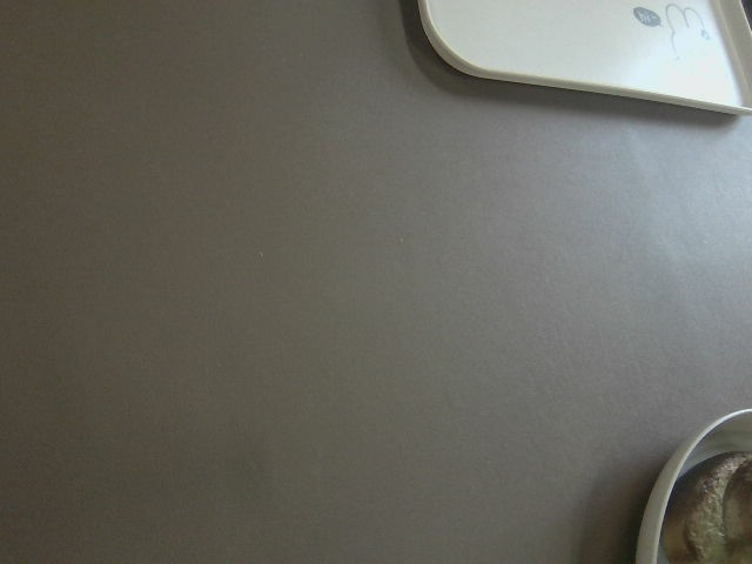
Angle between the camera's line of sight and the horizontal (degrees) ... 62
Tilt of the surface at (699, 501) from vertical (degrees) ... 38
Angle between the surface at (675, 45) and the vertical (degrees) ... 90
